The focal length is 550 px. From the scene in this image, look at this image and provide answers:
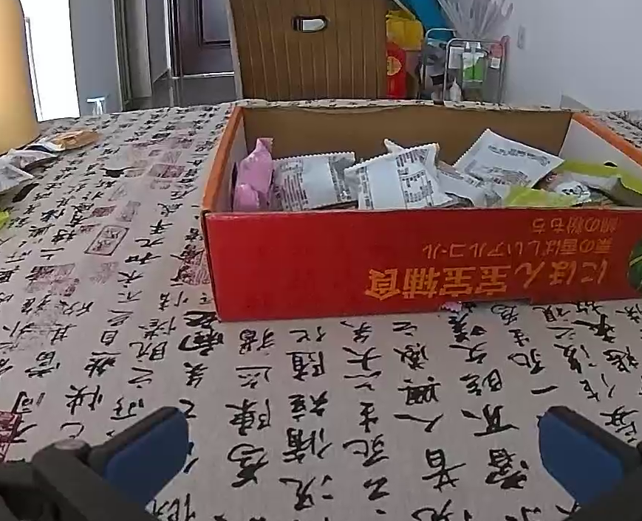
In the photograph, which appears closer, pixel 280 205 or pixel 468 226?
pixel 468 226

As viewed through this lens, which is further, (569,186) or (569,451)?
(569,186)

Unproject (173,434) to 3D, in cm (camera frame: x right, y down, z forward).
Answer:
(-3.5, 4.0, 12.2)

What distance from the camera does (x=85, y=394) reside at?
25.9 cm

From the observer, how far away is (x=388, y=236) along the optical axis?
28.8 cm

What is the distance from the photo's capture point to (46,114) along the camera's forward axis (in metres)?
2.578

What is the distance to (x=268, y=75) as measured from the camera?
1.210 meters

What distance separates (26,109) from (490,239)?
0.613m

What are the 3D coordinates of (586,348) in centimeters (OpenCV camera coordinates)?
(15.0, 5.0, 28.6)

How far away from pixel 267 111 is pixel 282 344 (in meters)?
0.249

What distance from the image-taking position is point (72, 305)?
12.87 inches

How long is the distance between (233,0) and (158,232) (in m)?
0.911

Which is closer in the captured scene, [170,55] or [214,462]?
[214,462]

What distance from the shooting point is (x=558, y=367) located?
274mm

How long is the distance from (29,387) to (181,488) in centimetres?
11.2

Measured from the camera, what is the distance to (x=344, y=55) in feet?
4.103

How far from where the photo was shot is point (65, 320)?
31.4cm
